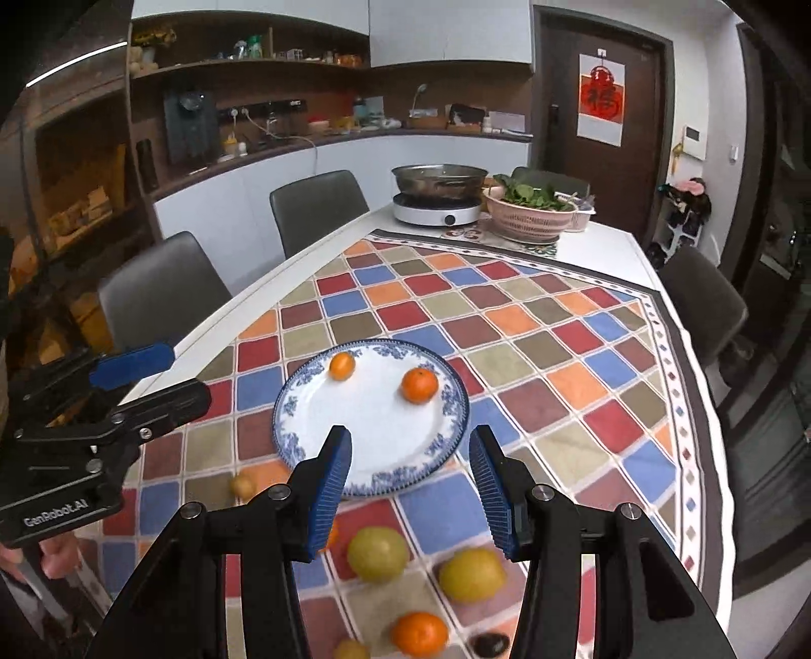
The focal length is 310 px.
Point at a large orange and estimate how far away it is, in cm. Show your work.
Location: (418, 385)
Endpoints: (411, 402), (427, 369)
Span in pixels = √((427 − 411)² + (402 − 369)²) = 37 px
Actual span ≈ 3.9 cm
Depth = focal length × actual span / span in pixels = 310 × 3.9 / 37 = 32.7 cm
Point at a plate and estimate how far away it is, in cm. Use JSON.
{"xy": [401, 440], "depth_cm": 31.2}
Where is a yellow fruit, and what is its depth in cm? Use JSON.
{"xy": [474, 575], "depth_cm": 17.4}
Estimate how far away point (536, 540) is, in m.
0.06
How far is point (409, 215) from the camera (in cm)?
76.2
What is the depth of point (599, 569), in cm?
5.7
